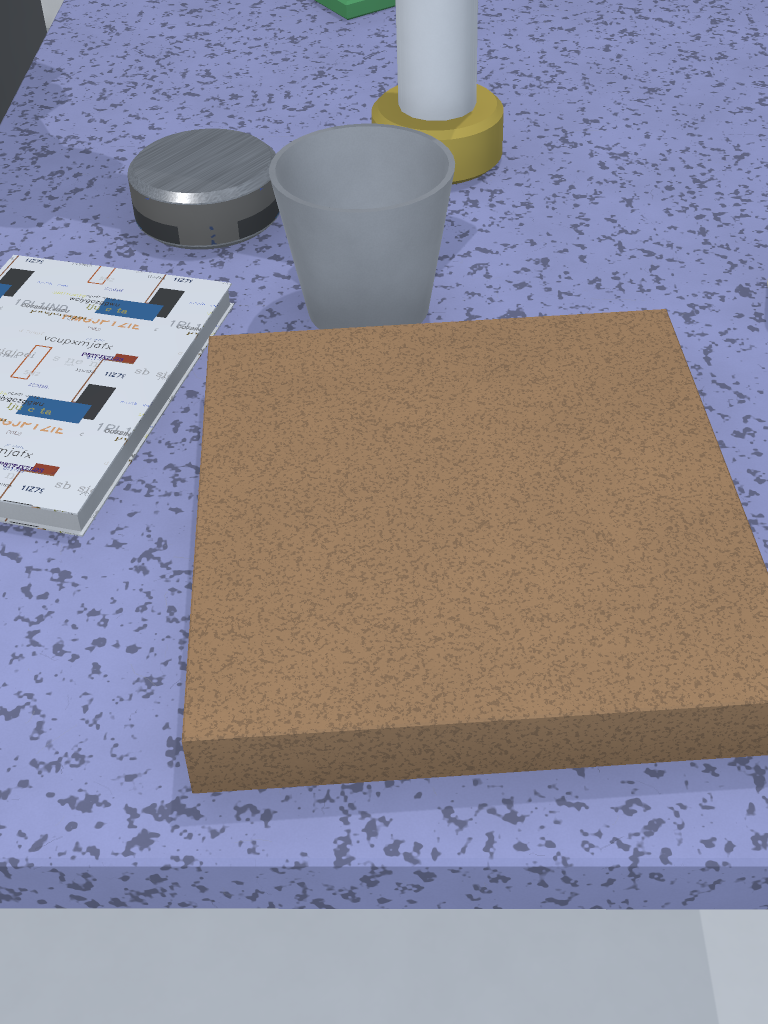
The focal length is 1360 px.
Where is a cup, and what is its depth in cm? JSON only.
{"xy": [364, 244], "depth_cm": 63.8}
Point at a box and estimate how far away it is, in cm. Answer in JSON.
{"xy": [466, 557], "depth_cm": 52.3}
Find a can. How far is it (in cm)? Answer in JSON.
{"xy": [203, 188], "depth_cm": 74.0}
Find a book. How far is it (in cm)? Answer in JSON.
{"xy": [88, 378], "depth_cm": 64.8}
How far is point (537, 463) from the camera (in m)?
0.56
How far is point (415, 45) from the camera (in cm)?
76.6
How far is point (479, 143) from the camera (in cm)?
79.2
